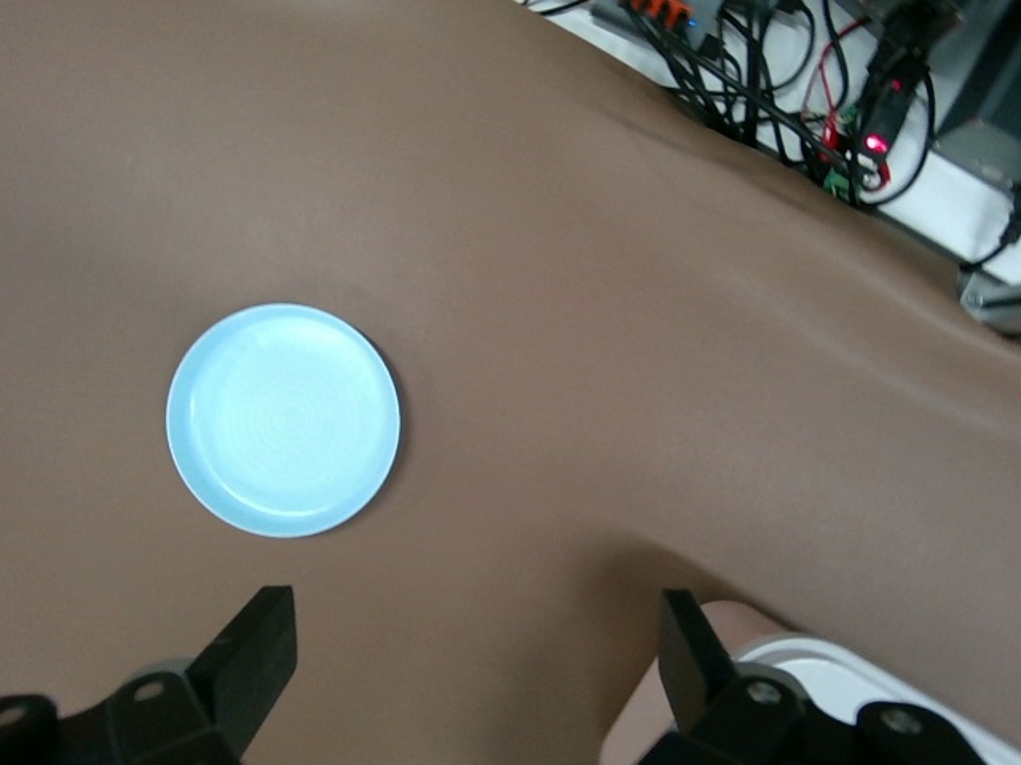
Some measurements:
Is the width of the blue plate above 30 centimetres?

Nope

